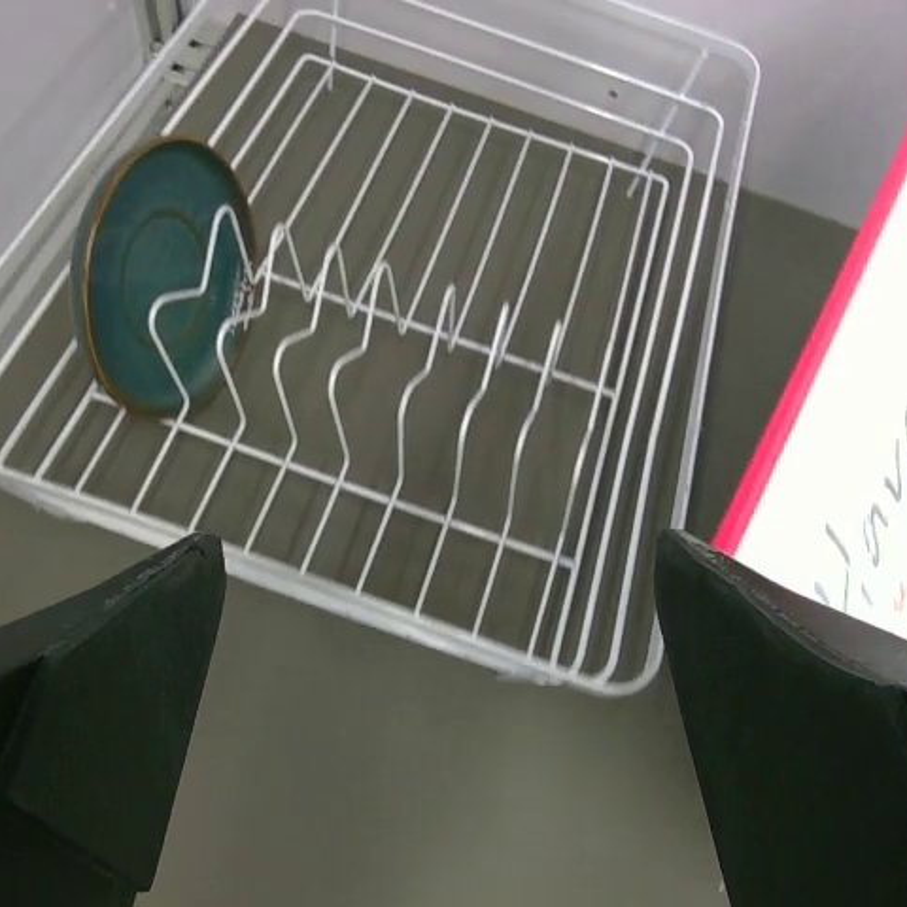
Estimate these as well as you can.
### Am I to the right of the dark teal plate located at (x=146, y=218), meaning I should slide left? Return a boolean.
true

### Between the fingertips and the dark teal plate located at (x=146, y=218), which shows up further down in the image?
the fingertips

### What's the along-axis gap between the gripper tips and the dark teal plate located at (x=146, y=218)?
22.5 centimetres

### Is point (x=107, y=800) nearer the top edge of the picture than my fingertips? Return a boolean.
false

